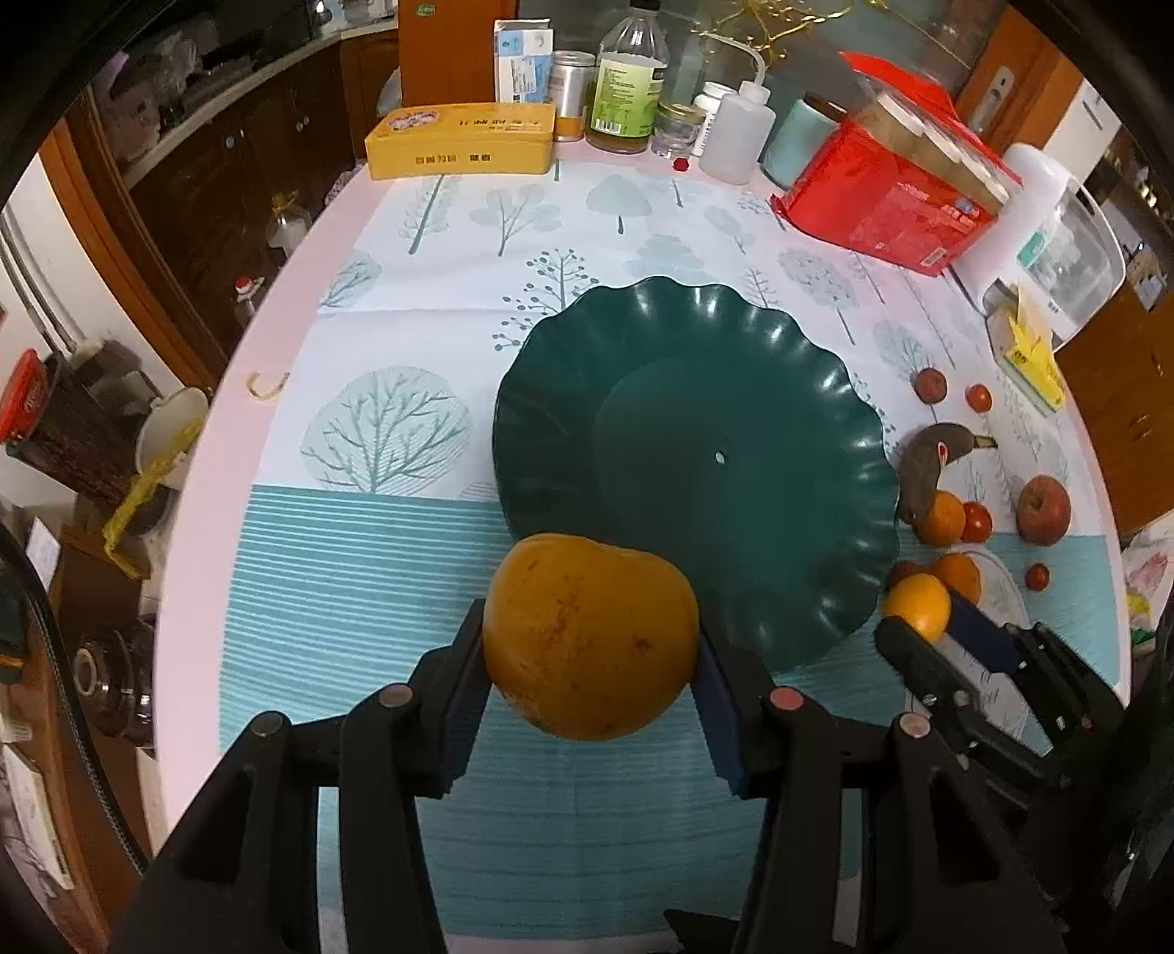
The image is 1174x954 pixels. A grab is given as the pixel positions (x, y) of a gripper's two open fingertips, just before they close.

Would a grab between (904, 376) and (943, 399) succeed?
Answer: Yes

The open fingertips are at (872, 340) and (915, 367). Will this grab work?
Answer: No

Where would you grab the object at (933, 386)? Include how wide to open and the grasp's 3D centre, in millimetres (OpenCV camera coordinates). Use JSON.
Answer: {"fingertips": [[907, 367], [942, 416]], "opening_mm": 54, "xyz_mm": [299, -93, 305]}

